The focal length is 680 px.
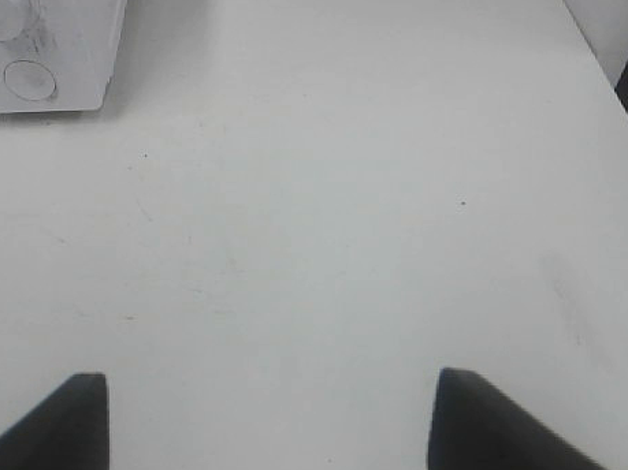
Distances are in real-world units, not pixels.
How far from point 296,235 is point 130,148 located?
0.494 ft

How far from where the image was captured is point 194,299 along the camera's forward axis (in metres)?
0.420

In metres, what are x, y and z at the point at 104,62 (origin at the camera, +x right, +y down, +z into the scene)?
(-0.157, -0.130, 0.508)

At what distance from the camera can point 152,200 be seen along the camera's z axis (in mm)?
473

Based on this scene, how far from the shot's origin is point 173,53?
1.916 ft

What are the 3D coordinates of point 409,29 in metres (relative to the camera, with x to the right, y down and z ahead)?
(0.083, -0.181, 0.613)

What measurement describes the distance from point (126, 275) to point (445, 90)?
0.294 metres

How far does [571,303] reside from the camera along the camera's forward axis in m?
0.427

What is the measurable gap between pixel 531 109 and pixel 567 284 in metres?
0.167

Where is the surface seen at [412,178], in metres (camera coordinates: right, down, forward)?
(0.070, -0.040, 0.493)

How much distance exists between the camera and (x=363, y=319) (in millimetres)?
415

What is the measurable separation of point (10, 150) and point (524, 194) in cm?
37.4

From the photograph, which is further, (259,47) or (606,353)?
(259,47)

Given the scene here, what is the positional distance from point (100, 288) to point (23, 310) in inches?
1.86

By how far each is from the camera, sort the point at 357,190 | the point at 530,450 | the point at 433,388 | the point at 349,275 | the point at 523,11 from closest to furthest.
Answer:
1. the point at 530,450
2. the point at 433,388
3. the point at 349,275
4. the point at 357,190
5. the point at 523,11

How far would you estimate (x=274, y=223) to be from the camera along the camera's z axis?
0.462 m

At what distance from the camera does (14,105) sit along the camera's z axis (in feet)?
1.630

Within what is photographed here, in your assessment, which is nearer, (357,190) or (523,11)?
(357,190)

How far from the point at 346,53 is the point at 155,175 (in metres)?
0.206

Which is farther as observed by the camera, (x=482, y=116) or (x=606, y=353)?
(x=482, y=116)

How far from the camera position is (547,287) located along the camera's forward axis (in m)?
0.435

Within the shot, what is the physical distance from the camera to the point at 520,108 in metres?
0.546

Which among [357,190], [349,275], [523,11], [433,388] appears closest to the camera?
[433,388]
